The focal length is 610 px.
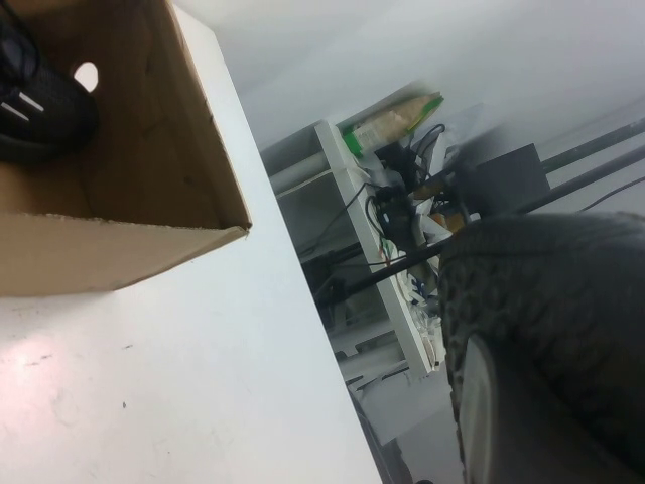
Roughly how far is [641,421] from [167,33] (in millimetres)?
453

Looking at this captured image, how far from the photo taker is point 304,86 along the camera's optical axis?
1.175 meters

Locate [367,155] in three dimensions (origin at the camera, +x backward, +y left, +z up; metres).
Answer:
(-1.483, -0.117, 0.243)

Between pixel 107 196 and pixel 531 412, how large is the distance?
0.448 m

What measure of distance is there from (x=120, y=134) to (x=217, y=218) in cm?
10.8

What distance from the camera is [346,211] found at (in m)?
1.432

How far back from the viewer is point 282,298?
2.452 feet

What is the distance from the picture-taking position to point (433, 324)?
1416mm

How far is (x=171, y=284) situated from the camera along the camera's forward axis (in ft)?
1.806

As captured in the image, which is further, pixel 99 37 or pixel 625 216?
pixel 99 37

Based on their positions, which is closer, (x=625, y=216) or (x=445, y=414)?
(x=625, y=216)

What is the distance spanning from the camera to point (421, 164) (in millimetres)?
1684

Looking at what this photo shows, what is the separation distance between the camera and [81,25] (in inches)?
18.79

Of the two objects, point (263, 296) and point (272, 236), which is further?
point (272, 236)

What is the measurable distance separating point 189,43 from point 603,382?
0.814m

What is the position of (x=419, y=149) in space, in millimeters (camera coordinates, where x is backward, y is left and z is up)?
(-1701, -280, 295)

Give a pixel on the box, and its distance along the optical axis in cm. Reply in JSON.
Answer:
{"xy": [132, 202], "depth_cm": 47.2}

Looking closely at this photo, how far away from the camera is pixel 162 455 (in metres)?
0.456
